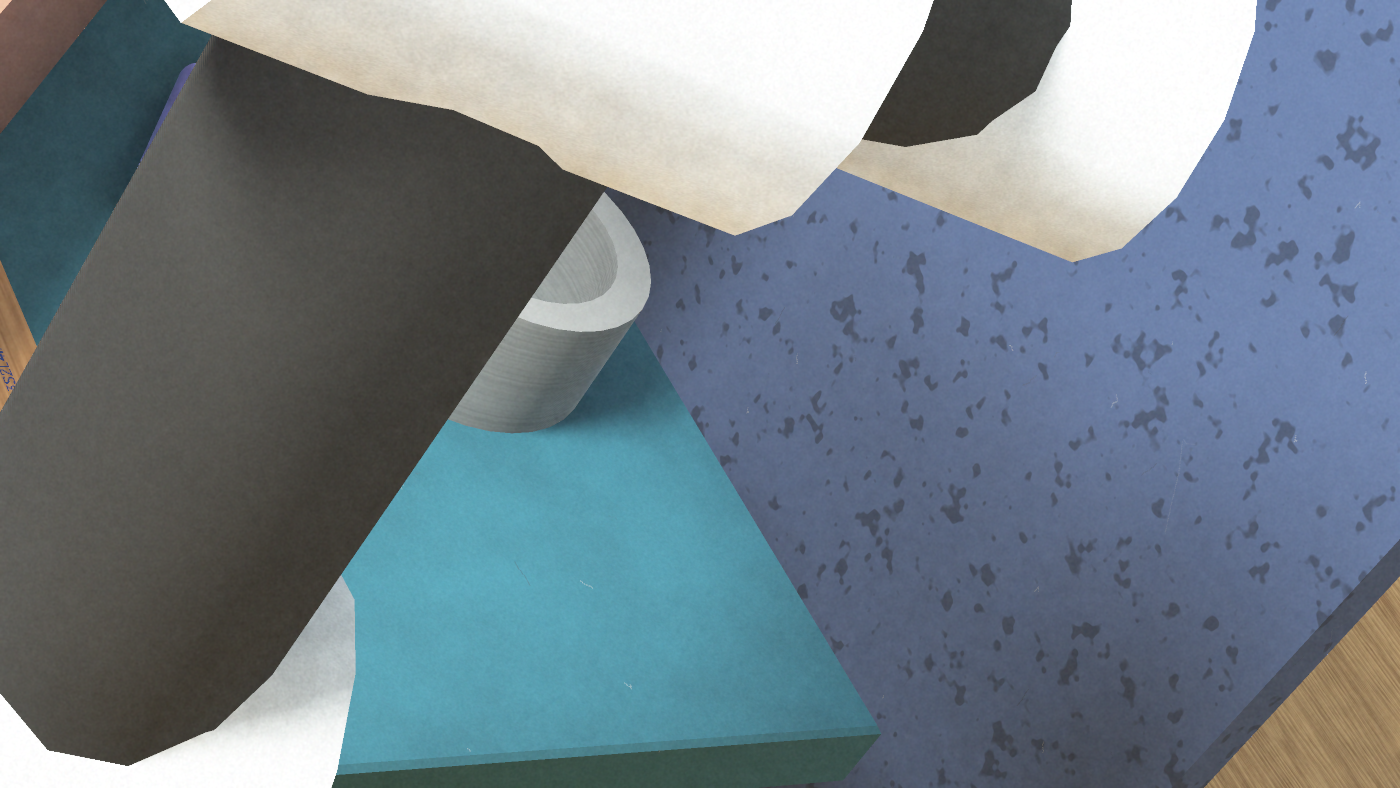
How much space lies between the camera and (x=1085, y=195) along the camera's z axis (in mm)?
766

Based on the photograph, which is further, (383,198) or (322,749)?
(322,749)

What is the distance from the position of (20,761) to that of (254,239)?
0.14 metres

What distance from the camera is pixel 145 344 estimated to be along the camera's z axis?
0.60 metres

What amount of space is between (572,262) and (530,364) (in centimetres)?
7.1

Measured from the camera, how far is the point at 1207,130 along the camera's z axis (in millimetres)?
758

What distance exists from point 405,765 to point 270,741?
0.24 metres

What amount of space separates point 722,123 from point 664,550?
1.690ft

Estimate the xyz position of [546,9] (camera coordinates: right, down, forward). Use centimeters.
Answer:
(-2.5, -6.3, 52.0)

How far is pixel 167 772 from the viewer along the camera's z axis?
26.18 inches

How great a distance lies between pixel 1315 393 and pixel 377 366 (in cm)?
59.1

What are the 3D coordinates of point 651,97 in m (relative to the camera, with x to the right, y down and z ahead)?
(-0.008, -0.050, 0.535)

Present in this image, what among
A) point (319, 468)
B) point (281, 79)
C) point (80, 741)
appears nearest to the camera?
point (281, 79)

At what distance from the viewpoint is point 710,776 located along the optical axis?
1005mm

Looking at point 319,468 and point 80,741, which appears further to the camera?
point 80,741

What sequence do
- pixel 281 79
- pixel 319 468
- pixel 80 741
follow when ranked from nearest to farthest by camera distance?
pixel 281 79 < pixel 319 468 < pixel 80 741

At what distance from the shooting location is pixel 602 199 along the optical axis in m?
1.09

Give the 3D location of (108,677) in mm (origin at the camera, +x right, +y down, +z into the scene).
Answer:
(-119, 57, 641)

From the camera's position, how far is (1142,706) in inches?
46.05

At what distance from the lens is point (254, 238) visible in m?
0.57

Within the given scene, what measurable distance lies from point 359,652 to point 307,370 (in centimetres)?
35.8

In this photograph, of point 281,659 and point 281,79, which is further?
point 281,659

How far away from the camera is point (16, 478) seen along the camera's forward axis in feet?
2.07
